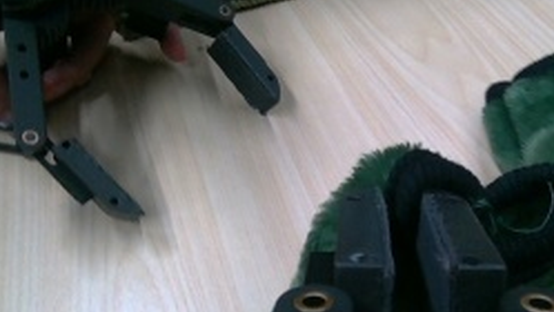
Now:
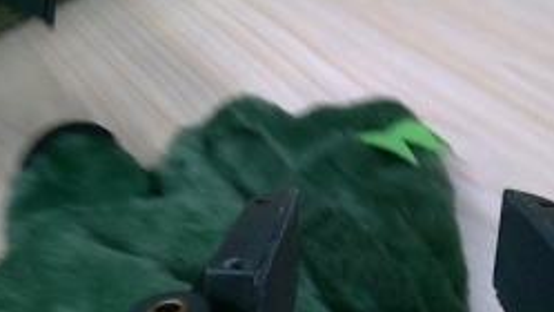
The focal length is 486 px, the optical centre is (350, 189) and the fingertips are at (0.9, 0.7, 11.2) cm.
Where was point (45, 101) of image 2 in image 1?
[433, 37]
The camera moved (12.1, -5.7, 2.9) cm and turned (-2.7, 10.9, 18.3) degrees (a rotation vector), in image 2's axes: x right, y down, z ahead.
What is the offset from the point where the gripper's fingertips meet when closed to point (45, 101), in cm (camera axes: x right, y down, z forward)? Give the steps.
Match in image 1: (433, 37)
Lens distortion: small
Without the rotation = (433, 37) rotated by (2.7, -10.9, -18.3) degrees = (286, 9)
Disparity in x = 286 − 45 = 241 px
Pixels from centre = 286 − 350 = -64 px
Depth = (focal length × move right − pixels from centre × move ahead) ÷ disparity = (486 × 12.1 − (-64) × 2.9) ÷ 241 = (5880.6 − (-185.6)) ÷ 241 = 6066.2 ÷ 241 = 25.2 cm
Right of the camera ≈ -16.0 cm
Down from the camera ≈ -4.6 cm
From the fingertips = (right, down, depth) − fingertips = (-16.0, -4.6, 25.2) − (0.9, 0.7, 11.2) = (-16.9, -5.3, 14.0) cm
Between the fingers? no
